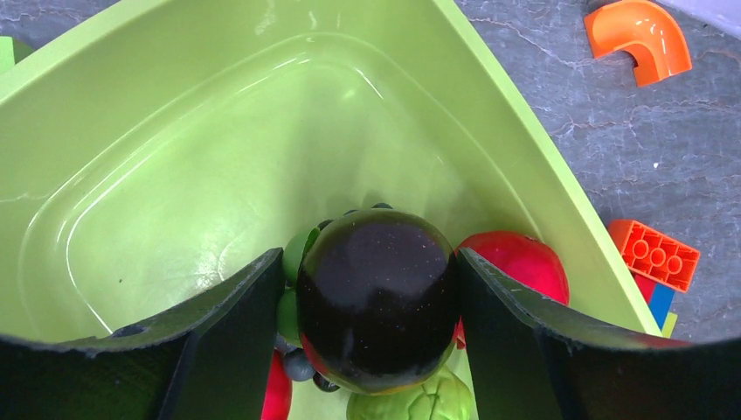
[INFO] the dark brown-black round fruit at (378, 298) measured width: 5.3 centimeters
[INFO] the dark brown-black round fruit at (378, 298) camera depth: 11.5 centimeters
